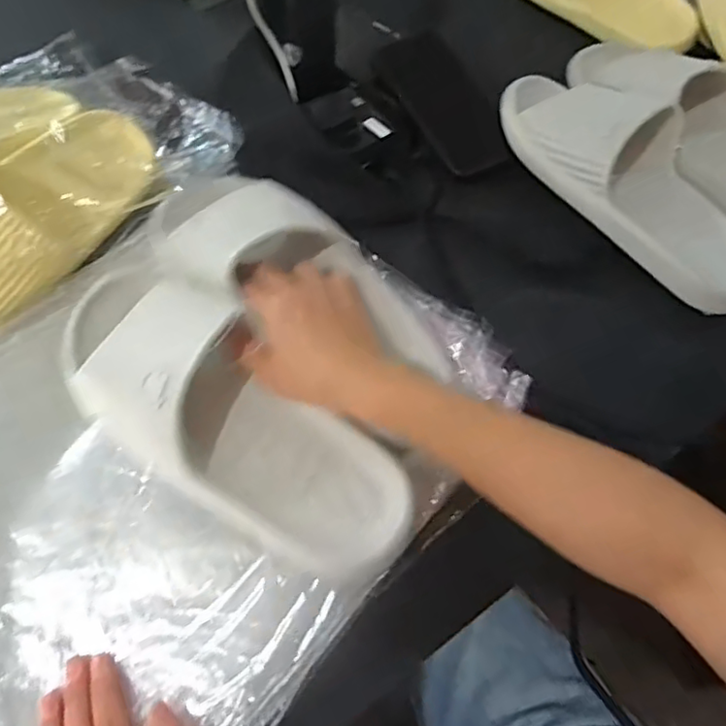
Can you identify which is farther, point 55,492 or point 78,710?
point 55,492

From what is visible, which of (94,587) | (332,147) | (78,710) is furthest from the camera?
(332,147)

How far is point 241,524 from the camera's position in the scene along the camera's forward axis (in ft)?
1.240

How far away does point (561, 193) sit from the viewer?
52.0 cm

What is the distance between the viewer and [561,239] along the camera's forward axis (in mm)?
504

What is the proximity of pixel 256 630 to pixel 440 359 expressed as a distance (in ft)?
0.700

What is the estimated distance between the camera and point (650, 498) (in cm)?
34.0

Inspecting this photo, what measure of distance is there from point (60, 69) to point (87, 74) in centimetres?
2.8

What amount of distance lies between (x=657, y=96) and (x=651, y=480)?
0.349m

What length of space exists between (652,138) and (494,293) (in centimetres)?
19.1

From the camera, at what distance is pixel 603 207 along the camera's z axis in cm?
49.9

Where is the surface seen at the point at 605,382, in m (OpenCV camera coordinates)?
(0.192, 0.015, 0.493)

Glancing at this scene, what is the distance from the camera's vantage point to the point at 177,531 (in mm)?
384

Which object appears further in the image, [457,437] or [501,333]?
[501,333]

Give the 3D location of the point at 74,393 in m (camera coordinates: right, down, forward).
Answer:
(-0.204, 0.021, 0.409)

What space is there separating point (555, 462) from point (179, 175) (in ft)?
1.270

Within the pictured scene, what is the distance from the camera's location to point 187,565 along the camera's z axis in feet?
1.237

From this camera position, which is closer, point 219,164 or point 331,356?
point 331,356

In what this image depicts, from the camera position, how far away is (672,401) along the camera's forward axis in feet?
1.620

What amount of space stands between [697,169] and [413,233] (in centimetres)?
24.8

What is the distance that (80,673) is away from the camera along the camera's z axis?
1.124 feet

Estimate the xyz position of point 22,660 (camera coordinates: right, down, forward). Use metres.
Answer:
(-0.202, 0.176, 0.344)

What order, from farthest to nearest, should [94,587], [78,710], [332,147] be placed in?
[332,147], [94,587], [78,710]
